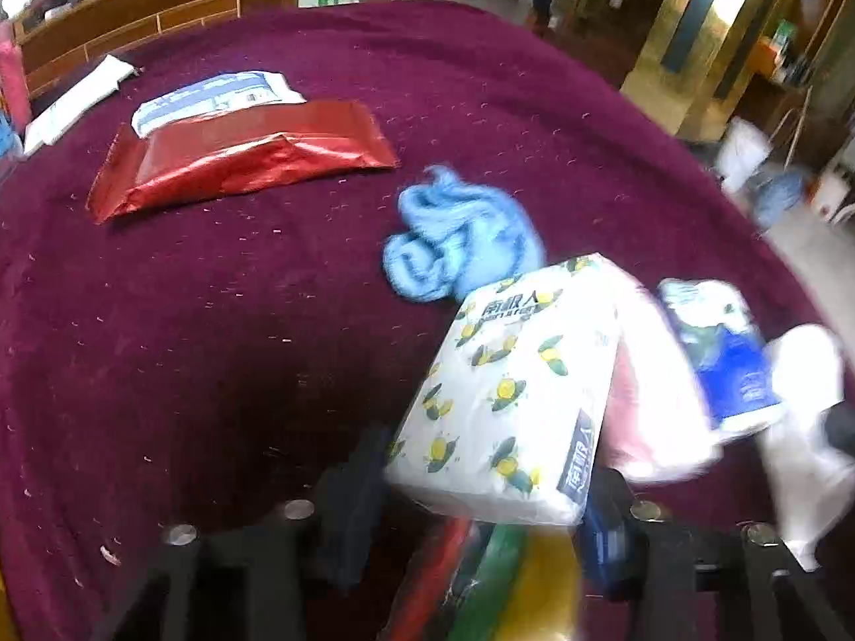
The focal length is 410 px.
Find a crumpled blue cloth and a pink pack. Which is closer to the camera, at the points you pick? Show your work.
Crumpled blue cloth: at (456, 247), depth ≈ 14.5 cm
Pink pack: at (655, 393), depth ≈ 10.3 cm
Depths: 10.3 < 14.5
Closer: pink pack
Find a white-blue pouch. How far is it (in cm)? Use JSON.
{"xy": [218, 94], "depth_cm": 19.5}
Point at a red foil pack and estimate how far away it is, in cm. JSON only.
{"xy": [238, 154], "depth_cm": 16.4}
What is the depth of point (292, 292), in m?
0.151
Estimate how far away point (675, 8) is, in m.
1.299
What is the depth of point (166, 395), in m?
0.118
